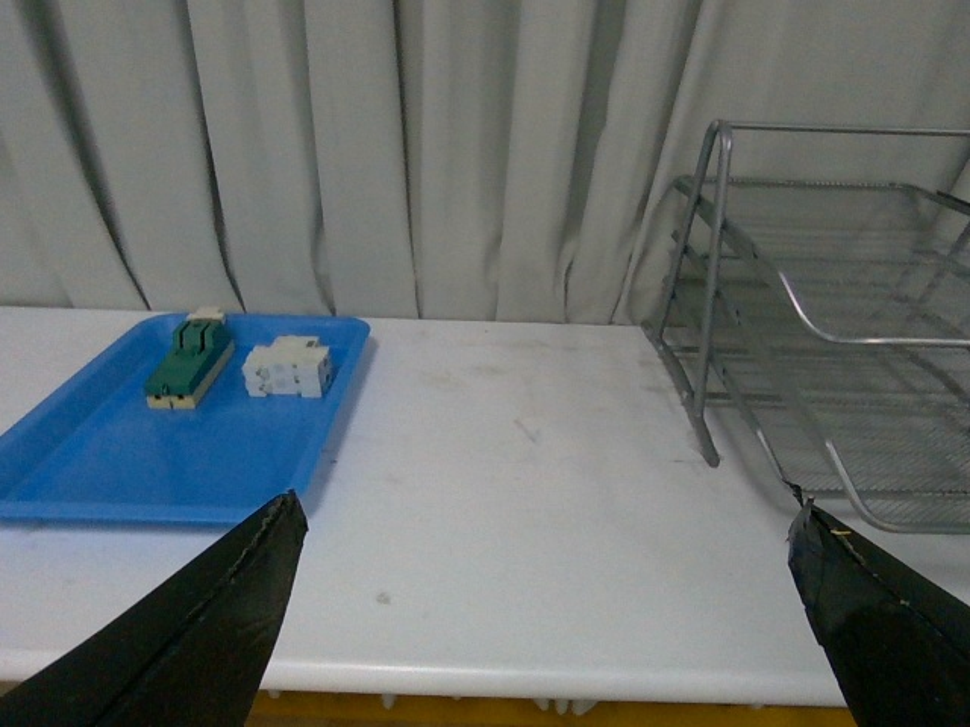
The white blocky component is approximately 85 mm in width.
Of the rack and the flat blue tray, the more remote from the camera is the rack.
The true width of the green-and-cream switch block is 53 mm.
